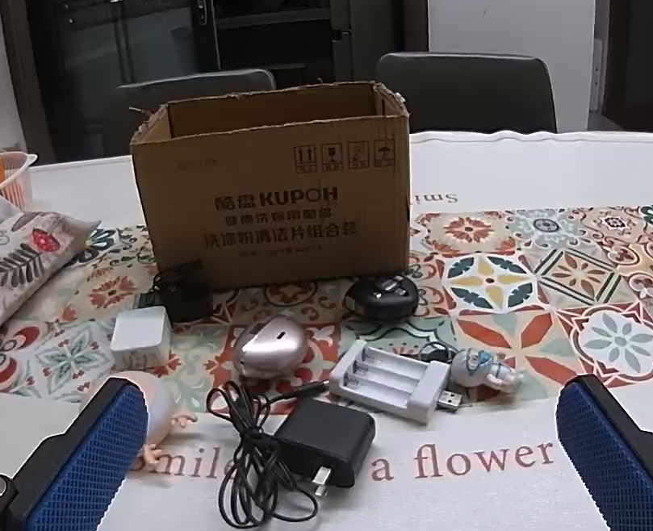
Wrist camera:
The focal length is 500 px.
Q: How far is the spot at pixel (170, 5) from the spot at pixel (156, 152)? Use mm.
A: My estimate is 1444 millimeters.
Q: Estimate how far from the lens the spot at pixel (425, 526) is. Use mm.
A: Looks like 242 millimeters.
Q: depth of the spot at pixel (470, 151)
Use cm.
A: It's roughly 71.5 centimeters from the lens.
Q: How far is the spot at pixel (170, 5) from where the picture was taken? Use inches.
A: It's about 59.0 inches away.
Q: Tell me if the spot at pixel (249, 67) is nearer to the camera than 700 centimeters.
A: Yep
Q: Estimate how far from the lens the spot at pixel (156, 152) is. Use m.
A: That's 0.373 meters.
